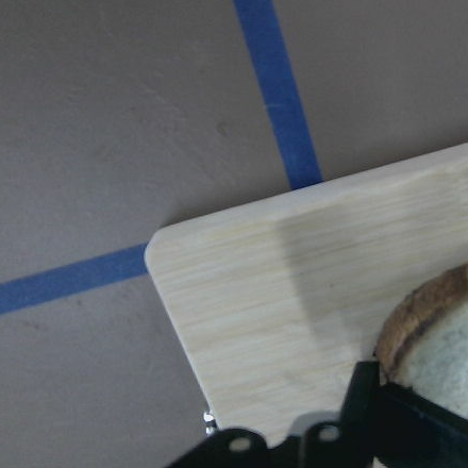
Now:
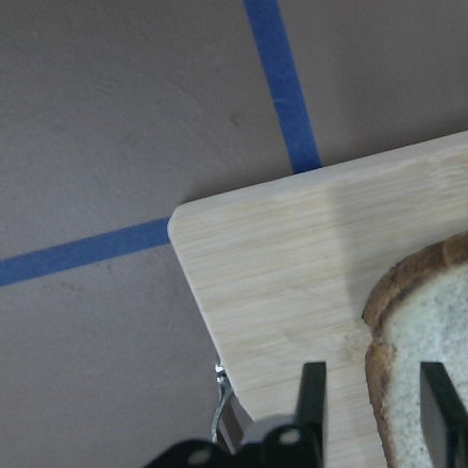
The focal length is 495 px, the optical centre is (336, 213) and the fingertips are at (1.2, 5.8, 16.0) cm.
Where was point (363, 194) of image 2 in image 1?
[372, 210]
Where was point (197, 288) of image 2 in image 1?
[180, 325]
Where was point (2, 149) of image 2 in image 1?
out of view
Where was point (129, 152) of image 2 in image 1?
[100, 169]
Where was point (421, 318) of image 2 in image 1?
[444, 355]
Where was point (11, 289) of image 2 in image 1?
out of view
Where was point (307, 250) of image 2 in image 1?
[309, 278]
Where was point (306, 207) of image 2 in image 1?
[306, 228]
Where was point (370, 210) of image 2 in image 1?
[381, 229]
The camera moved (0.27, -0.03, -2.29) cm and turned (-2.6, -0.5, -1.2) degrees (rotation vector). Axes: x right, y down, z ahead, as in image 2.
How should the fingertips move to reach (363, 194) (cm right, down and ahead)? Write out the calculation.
Match in image 1: (372, 210)
Lens distortion: small
Corrected for the turn = (372, 210) rotated by (2.6, 0.5, 1.2) degrees = (377, 188)
Disparity in x = 377 − 363 = 14 px
Pixels from centre = 377 − 336 = 41 px
Depth = (focal length × move right − pixels from centre × move ahead) / disparity = (495 × 0.27 − 41 × (-2.29)) / 14 = (133.65 − (-93.89)) / 14 = 227.54 / 14 = 16.3 cm
Right of the camera = (x − centre x) × depth / focal length = (363 − 336) × 16.3 / 495 = 0.9 cm
Down from the camera = (y − centre y) × depth / focal length = (194 − 213) × 16.3 / 495 = -0.6 cm
Offset = (right, down, depth) − fingertips = (0.9, -0.6, 16.3) − (1.2, 5.8, 16.0) = (-0.3, -6.4, 0.3) cm
Between the fingers? no
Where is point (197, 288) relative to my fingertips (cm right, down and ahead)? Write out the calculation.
Match in image 1: (180, 325)
Lens distortion: small
Corrected for the turn = (180, 325) rotated by (2.6, 0.5, 1.2) degrees = (184, 298)
Disparity in x = 184 − 197 = -13 px
Pixels from centre = 184 − 336 = -152 px
Depth = (focal length × move right − pixels from centre × move ahead) / disparity = (495 × 0.27 − (-152) × (-2.29)) / (-13) = (133.65 − 348.08) / (-13) = -214.43 / (-13) = 16.5 cm
Right of the camera = (x − centre x) × depth / focal length = (197 − 336) × 16.5 / 495 = -4.6 cm
Down from the camera = (y − centre y) × depth / focal length = (288 − 213) × 16.5 / 495 = 2.5 cm
Offset = (right, down, depth) − fingertips = (-4.6, 2.5, 16.5) − (1.2, 5.8, 16.0) = (-5.8, -3.3, 0.5) cm
Between the fingers? no
